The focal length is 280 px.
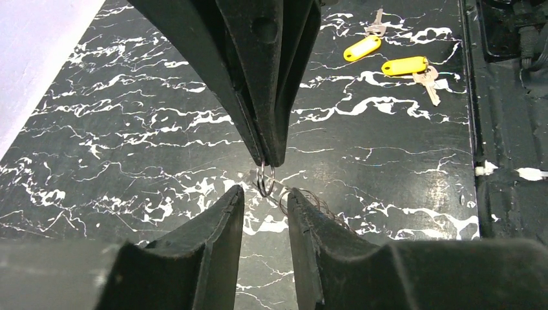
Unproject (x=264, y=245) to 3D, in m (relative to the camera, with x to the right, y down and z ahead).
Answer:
(-0.004, 0.088, 0.280)

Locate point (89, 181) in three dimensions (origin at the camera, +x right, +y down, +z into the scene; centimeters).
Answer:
(-25.6, 3.4, 39.5)

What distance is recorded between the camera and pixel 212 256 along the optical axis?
0.065m

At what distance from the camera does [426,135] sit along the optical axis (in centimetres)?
28.2

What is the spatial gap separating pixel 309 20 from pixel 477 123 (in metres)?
0.239

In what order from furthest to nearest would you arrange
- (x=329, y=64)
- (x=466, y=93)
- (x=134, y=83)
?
(x=134, y=83), (x=329, y=64), (x=466, y=93)

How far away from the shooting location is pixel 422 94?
303 millimetres

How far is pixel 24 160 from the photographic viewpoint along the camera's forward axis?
466 mm

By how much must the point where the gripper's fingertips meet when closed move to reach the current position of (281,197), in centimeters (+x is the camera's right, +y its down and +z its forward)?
(1.6, 2.4, 14.9)

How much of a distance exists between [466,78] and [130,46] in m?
0.543

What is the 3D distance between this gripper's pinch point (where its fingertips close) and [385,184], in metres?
0.169

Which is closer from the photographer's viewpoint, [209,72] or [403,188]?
[209,72]

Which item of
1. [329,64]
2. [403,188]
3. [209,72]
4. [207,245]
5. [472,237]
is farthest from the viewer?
[329,64]

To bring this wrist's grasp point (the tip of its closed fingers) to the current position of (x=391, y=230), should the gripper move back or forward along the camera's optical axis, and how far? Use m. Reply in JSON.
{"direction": "forward", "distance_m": 0.103}

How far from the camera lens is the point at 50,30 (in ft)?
1.848

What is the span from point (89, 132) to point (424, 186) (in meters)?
0.477

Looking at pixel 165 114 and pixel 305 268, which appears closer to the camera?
pixel 305 268

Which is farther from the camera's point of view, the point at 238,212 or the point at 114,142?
the point at 114,142

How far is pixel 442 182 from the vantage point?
25.7cm

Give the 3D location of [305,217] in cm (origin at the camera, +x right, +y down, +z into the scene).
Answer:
(1.3, 2.1, 9.7)

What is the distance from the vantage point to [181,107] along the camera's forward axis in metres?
0.407

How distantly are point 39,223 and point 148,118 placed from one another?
0.210 m

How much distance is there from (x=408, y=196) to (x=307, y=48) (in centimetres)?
19.0

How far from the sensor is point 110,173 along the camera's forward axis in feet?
1.283

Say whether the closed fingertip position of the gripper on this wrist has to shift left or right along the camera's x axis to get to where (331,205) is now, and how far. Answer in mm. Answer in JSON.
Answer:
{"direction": "right", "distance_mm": 65}

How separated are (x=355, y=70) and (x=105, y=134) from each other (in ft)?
1.246

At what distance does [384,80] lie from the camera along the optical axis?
32.6 centimetres
